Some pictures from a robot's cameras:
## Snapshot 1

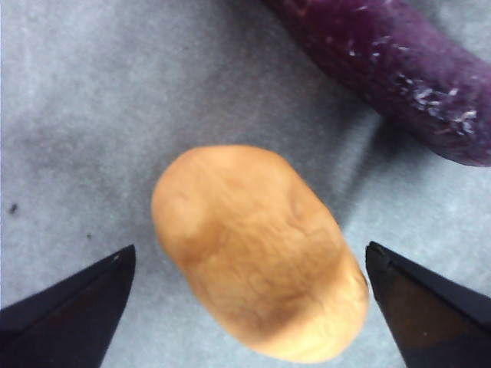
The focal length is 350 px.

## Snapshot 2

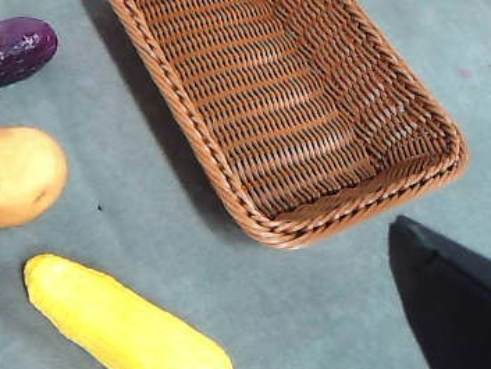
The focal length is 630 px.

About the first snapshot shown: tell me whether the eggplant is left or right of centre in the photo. right
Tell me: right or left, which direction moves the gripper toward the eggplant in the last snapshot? left
